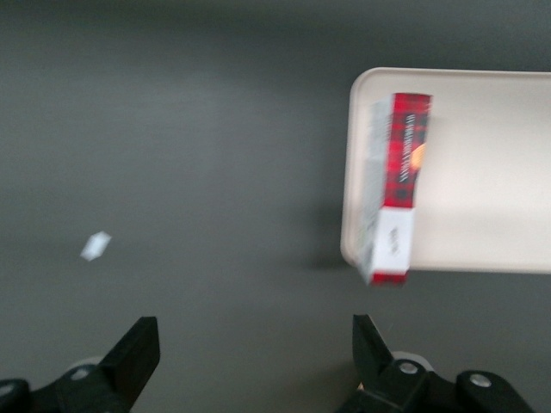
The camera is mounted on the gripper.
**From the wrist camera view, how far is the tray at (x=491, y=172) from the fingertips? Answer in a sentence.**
The distance separating the tray at (x=491, y=172) from the fingertips is 42.2 centimetres.

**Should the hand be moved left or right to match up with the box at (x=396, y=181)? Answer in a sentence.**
To grasp the box at (x=396, y=181), the jaws have to slide right.

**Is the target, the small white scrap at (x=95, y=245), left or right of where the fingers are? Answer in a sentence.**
With respect to the fingers, the small white scrap at (x=95, y=245) is located on the left.

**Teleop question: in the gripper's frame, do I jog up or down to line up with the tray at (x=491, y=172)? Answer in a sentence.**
In gripper coordinates, pointing straight at the tray at (x=491, y=172) requires the gripper to move up.

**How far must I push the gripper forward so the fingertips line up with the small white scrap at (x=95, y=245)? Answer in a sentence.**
Along the gripper's pointing direction, the small white scrap at (x=95, y=245) lies ahead of the fingertips by 30.6 centimetres.

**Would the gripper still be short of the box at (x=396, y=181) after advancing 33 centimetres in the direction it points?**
no

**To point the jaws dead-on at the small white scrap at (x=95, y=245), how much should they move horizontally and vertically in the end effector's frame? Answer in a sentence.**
The in-plane displacement from the gripper axis to the small white scrap at (x=95, y=245) amounts to 24.5 centimetres to the left and 4.8 centimetres down.

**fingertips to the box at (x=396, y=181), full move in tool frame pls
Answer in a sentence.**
Using the gripper's own axes, the move from the fingertips to the box at (x=396, y=181) is 12.3 centimetres to the right, 5.5 centimetres up and 15.7 centimetres forward.

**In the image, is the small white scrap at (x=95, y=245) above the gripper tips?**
Yes.

